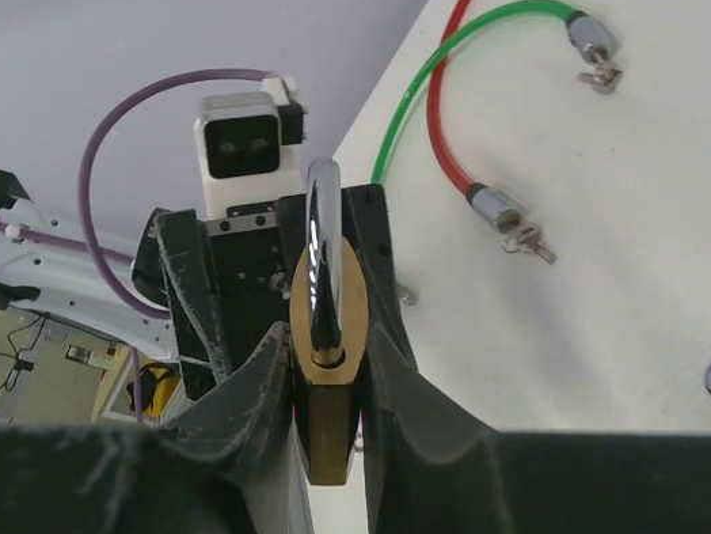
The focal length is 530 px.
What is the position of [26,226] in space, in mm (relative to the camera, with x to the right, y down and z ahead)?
(-263, -33, 409)

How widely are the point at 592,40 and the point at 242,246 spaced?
0.305m

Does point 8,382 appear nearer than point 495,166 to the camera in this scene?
No

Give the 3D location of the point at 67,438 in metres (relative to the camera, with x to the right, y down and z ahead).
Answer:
(-0.019, 0.011, 0.033)

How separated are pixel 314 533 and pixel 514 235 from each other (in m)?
0.324

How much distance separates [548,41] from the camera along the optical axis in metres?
0.471

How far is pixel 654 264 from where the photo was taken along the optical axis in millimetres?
307

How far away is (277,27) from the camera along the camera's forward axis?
79.7cm

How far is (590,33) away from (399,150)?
0.271 metres

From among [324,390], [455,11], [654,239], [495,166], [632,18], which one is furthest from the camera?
[455,11]

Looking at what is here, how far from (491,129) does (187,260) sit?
0.338 m

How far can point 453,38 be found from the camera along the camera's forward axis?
1.972ft

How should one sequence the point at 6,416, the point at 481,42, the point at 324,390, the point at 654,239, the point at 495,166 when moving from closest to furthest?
the point at 324,390 < the point at 654,239 < the point at 495,166 < the point at 481,42 < the point at 6,416

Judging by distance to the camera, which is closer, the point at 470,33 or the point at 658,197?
the point at 658,197

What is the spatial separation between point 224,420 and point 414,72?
2.216 feet

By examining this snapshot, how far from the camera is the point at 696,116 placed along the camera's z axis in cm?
32.1

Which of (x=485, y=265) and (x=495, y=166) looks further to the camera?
(x=495, y=166)

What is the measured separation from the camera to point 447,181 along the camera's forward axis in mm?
525

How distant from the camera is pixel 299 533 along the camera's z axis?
0.504m

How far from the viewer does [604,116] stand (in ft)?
1.258

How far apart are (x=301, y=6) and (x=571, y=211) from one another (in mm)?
591

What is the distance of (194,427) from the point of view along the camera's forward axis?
7.4cm

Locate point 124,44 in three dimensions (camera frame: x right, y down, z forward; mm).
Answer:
(-341, -328, 761)
